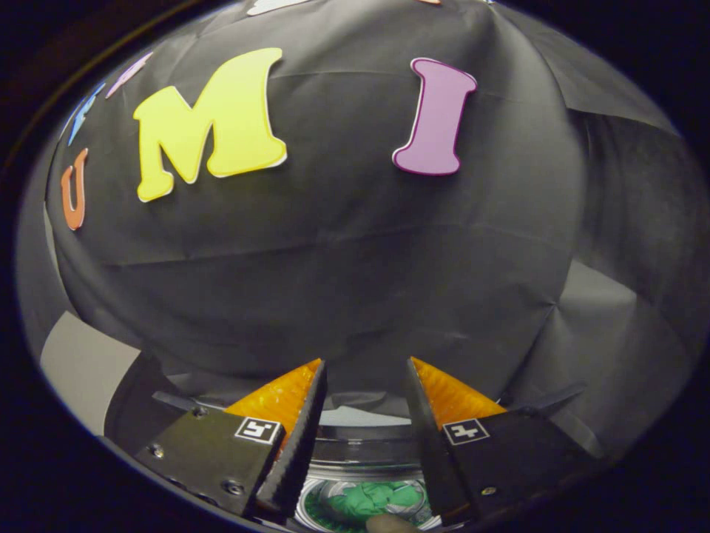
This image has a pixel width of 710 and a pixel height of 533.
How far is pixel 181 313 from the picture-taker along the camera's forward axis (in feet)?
1.685

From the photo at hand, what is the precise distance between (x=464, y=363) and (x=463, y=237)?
0.429 metres

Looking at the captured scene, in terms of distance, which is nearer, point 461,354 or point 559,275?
point 559,275

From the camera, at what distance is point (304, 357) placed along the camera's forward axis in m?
0.599

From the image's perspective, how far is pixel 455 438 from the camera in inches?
2.14

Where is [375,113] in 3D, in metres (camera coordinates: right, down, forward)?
(0.029, -0.298, 0.323)

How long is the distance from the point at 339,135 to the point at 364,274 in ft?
1.038

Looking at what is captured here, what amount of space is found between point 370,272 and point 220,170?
1.244 ft

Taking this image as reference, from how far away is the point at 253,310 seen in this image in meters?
0.518

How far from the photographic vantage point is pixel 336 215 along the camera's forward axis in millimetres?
427

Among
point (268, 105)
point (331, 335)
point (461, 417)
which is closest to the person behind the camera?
point (461, 417)

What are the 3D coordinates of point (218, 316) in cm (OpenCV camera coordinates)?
(-35.0, 14.2, 52.2)

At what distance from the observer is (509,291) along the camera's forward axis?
0.470m

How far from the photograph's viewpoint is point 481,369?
0.569 m

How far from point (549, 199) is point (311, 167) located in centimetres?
47.1

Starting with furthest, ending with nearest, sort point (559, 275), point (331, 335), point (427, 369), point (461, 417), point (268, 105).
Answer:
point (331, 335) → point (559, 275) → point (268, 105) → point (427, 369) → point (461, 417)

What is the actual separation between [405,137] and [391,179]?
0.096 m

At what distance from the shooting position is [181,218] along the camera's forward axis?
0.387 m

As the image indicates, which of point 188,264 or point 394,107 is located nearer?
point 394,107

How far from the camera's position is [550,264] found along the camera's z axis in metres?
0.392

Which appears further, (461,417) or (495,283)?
(495,283)

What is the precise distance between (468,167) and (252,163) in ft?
1.314

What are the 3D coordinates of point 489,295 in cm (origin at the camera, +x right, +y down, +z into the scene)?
(31.8, 7.7, 49.9)
